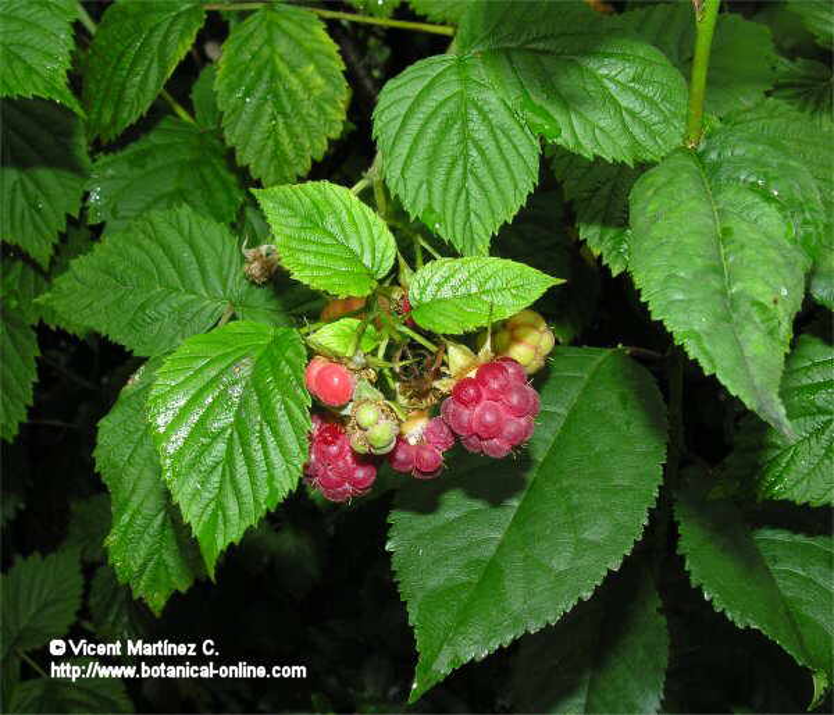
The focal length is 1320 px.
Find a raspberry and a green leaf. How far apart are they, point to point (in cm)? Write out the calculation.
Raspberry: at (492, 409), depth ~ 21.1 cm
Green leaf: at (530, 515), depth ~ 25.3 cm
Difference in the image plane ~ 2.4 cm
Depth difference = 25.3 - 21.1 = 4.2 cm
Distance = sqrt(difference in the image plane**2 + depth difference**2) = sqrt(2.4**2 + 4.2**2) = 4.8 cm
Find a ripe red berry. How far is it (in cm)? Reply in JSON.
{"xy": [337, 463], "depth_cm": 22.3}
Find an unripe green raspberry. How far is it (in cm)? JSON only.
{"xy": [524, 340], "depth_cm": 23.0}
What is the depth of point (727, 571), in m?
0.26
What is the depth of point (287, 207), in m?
0.23
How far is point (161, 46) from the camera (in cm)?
28.7
